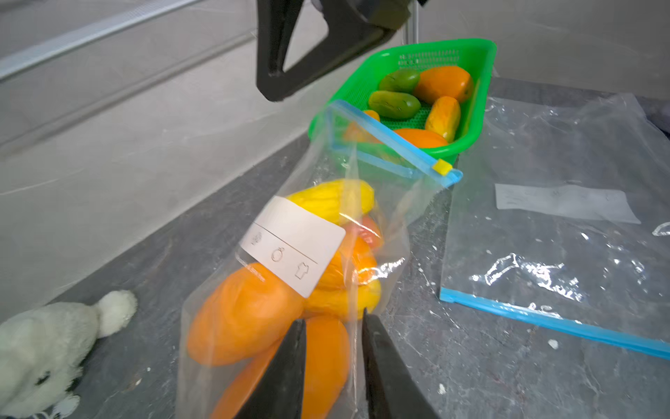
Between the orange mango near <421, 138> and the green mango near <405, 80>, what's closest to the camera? The orange mango
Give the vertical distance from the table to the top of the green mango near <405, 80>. 3 inches
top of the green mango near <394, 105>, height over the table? 2 inches
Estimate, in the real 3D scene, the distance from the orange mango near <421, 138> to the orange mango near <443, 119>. 4 inches
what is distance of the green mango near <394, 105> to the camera 19 inches
